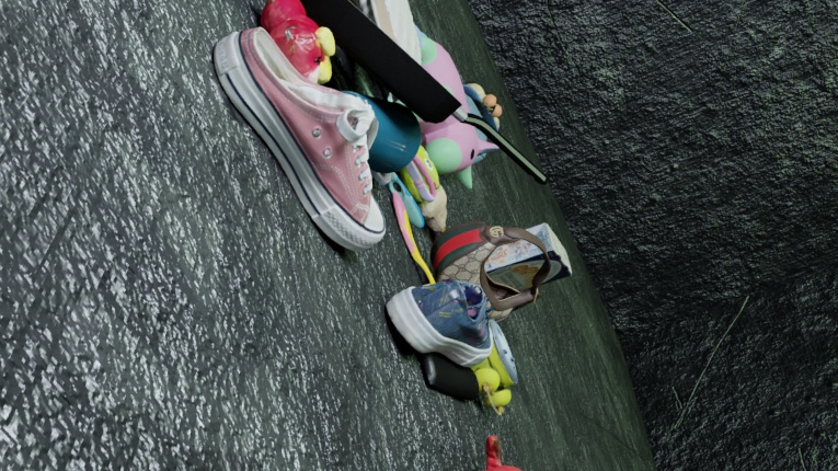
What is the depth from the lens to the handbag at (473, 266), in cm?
120.3
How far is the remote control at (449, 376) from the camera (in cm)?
108.5
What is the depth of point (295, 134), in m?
0.807
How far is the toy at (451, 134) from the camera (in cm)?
134.7
